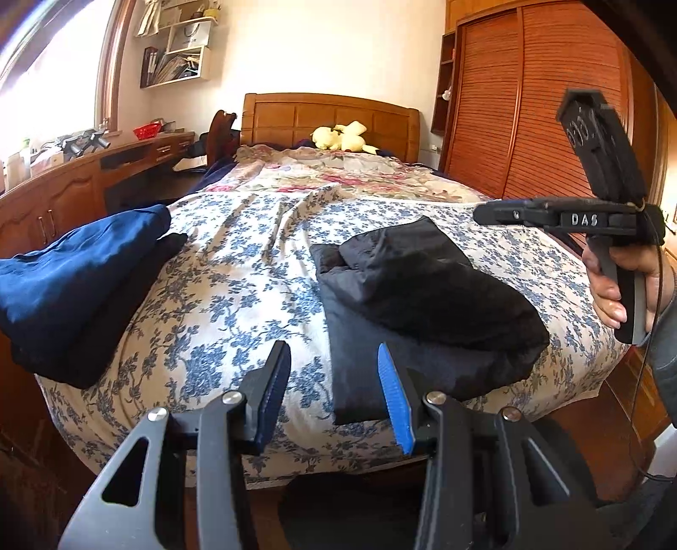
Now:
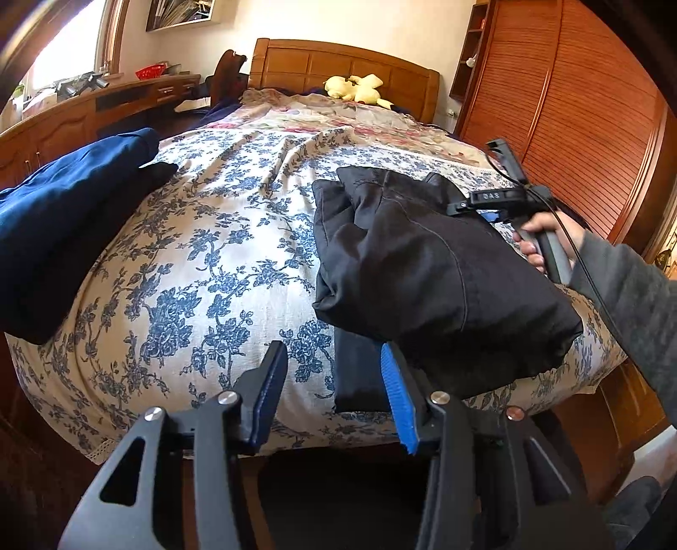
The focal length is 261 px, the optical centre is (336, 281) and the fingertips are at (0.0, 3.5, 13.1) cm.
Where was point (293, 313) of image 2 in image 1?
[296, 359]
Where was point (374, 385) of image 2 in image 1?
[369, 400]
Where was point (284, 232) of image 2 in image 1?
[285, 295]
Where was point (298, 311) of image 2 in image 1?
[300, 357]
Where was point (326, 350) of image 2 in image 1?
[322, 384]
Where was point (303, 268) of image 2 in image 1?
[302, 324]
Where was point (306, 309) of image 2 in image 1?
[306, 356]
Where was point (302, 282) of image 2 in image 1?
[301, 336]
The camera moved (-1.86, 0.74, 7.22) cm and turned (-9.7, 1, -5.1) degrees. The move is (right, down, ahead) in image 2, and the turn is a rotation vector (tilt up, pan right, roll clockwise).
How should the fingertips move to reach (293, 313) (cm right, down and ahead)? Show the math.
Same point in image 1: (296, 359)
Lens distortion: small
With the camera's turn undone = (296, 359) rotated by (9.7, -1, 5.1) degrees = (288, 309)
Disparity in x = 288 - 293 = -5 px, too small to triangulate
Depth ≈ 19.4 cm
Right of the camera = (x - centre x) * depth / focal length = (293 - 336) * 19.4 / 261 = -3.2 cm
Down from the camera = (y - centre y) * depth / focal length = (313 - 281) * 19.4 / 261 = 2.4 cm
From the fingertips = (right, down, depth) - fingertips = (-3.2, 2.4, 19.4) - (0.0, 3.5, 13.1) = (-3.2, -1.1, 6.3) cm
Between the fingers? no
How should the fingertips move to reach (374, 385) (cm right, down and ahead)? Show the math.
Same point in image 1: (369, 400)
Lens distortion: too large to triangulate
Depth ≈ 15.9 cm
Right of the camera ≈ 2.5 cm
Down from the camera ≈ 6.8 cm
From the fingertips = (right, down, depth) - fingertips = (2.5, 6.8, 15.9) - (0.0, 3.5, 13.1) = (2.5, 3.3, 2.8) cm
Between the fingers? no
